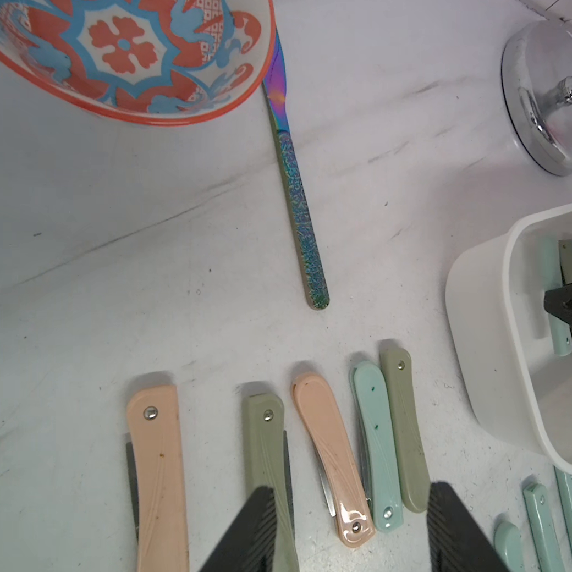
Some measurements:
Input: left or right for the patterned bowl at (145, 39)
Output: Looks like left.
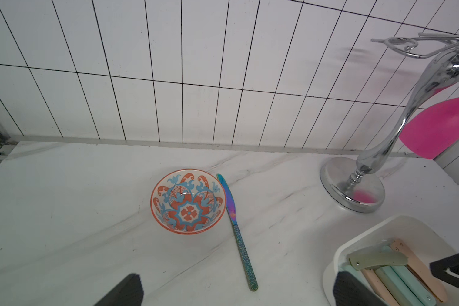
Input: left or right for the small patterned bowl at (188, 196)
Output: Looks like left.
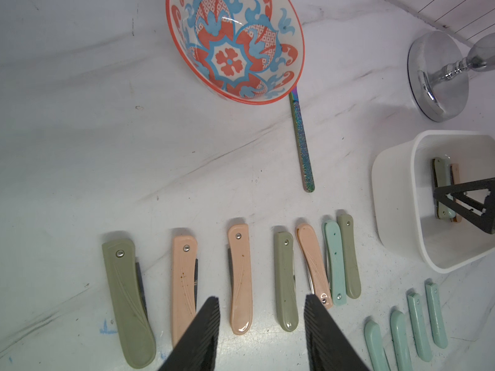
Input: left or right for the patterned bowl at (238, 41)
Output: Looks like left.
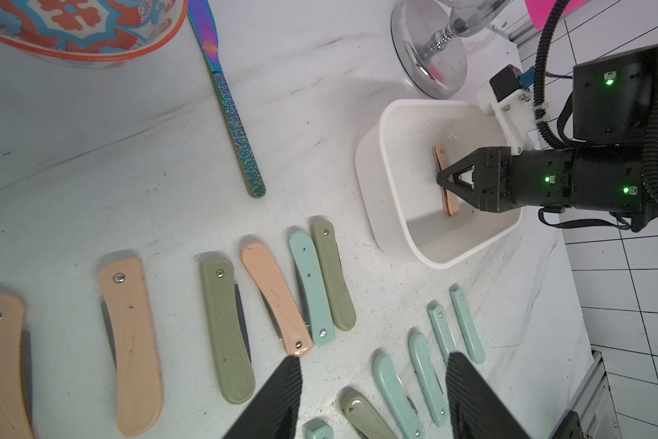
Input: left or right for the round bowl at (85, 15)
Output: Looks like left.
